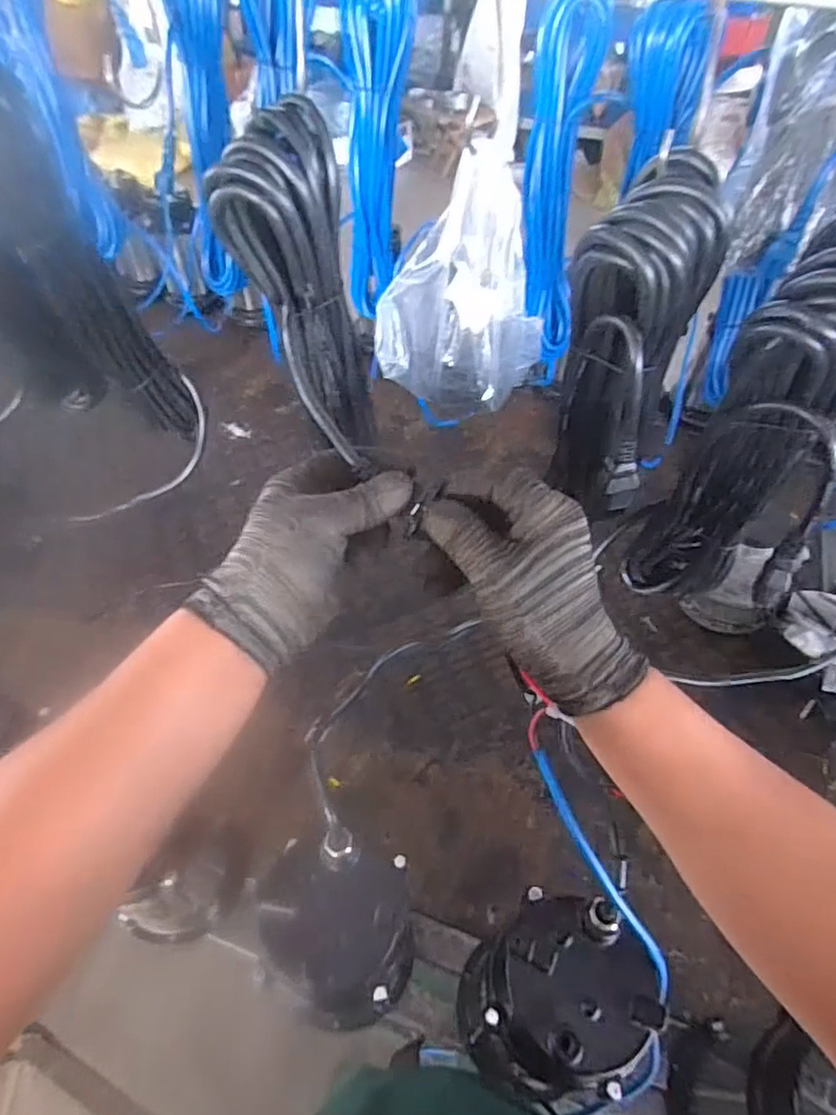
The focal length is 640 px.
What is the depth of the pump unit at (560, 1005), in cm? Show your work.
Edges: (551, 896), (553, 1114)
Actual span: about 16.1 cm
Span in pixels = sqrt((553 - 551)^2 + (1114 - 896)^2) = 218 px
Depth = focal length * actual span / span in pixels = 640 * 16.1 / 218 = 47.3 cm
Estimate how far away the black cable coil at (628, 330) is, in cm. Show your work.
Edges: (689, 146), (562, 492)
Actual span: about 22.4 cm
Span in pixels = sqrt((689 - 562)^2 + (492 - 146)^2) = 369 px
Depth = focal length * actual span / span in pixels = 640 * 22.4 / 369 = 38.9 cm
